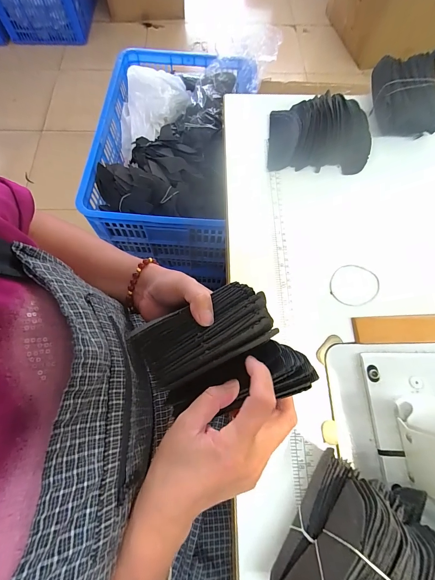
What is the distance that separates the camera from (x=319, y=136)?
429 millimetres

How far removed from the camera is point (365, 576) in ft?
0.66

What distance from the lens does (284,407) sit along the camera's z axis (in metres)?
0.24

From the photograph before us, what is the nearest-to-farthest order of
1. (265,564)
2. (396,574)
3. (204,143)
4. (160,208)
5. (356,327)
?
(396,574) < (265,564) < (356,327) < (160,208) < (204,143)

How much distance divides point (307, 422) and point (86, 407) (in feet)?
0.79

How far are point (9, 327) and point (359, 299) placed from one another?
37.3 cm

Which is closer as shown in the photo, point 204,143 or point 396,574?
point 396,574

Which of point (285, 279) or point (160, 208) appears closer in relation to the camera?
point (285, 279)

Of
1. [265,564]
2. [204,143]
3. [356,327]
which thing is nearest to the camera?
[265,564]

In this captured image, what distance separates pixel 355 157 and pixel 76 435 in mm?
500

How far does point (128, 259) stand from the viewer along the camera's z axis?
1.102ft

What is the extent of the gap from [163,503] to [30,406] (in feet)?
0.39

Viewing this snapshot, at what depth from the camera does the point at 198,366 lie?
0.850ft

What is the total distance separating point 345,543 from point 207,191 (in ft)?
2.05

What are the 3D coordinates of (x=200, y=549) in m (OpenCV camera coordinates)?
(-0.025, 0.366, 0.423)

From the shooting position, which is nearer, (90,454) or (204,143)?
(90,454)

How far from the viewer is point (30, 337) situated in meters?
0.18

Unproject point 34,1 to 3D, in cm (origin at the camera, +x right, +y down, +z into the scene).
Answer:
(-105.1, -166.3, 147.4)

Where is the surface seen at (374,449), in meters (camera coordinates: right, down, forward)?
(0.166, 0.168, 0.317)

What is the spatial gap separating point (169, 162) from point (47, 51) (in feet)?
6.29

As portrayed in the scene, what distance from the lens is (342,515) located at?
23.6 cm

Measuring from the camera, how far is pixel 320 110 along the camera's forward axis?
420 mm

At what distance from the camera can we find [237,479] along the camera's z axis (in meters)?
0.22
